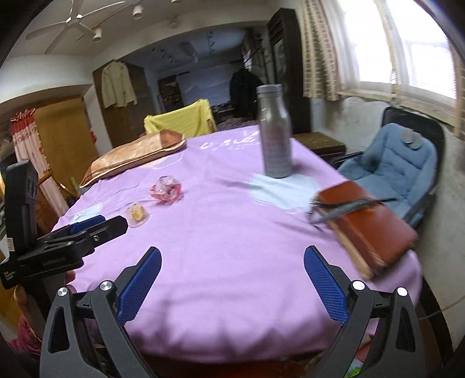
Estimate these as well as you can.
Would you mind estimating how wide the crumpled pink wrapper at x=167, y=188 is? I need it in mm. roughly 69 millimetres
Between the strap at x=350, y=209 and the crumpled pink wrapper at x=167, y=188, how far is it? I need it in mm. roughly 361 millimetres
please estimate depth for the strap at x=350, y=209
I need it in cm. roughly 19.5 centimetres
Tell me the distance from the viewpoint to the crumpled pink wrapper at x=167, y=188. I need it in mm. roughly 390 millimetres
